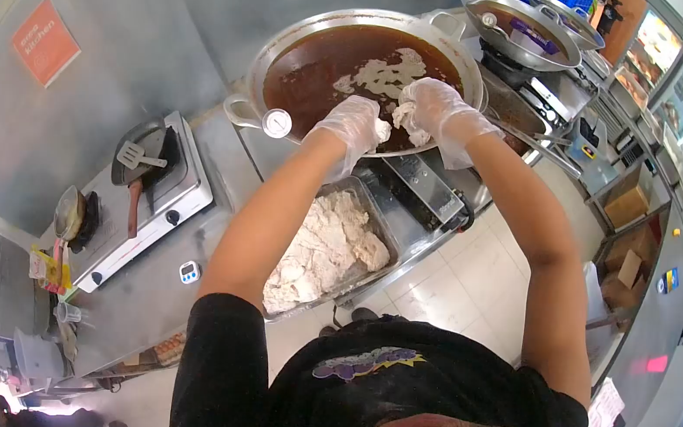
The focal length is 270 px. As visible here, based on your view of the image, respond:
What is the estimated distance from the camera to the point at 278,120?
1.440 ft

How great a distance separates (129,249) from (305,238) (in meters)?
0.59

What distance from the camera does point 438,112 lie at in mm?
346

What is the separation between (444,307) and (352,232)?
110.3 centimetres

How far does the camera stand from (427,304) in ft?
4.73

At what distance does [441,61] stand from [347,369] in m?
0.70

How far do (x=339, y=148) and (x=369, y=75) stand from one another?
337mm

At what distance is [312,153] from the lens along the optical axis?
0.31 m

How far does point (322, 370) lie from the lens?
0.26 meters

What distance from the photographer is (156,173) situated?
681mm

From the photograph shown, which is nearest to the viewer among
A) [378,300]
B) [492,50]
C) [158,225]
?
[158,225]

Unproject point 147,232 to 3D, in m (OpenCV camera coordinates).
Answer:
(-0.586, 0.066, 0.652)

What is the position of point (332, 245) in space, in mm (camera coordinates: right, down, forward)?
(-22, 76, 632)

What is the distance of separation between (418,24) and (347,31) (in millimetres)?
212

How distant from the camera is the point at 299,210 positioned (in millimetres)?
299

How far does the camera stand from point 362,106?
387 millimetres

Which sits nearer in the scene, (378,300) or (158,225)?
(158,225)

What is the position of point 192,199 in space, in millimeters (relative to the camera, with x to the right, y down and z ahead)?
(-427, -35, 676)

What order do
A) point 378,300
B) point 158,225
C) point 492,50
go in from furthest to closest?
1. point 378,300
2. point 492,50
3. point 158,225

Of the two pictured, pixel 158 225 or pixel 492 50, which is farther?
pixel 492 50

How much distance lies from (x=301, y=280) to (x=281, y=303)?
0.262 feet

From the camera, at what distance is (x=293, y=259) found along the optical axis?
626 millimetres
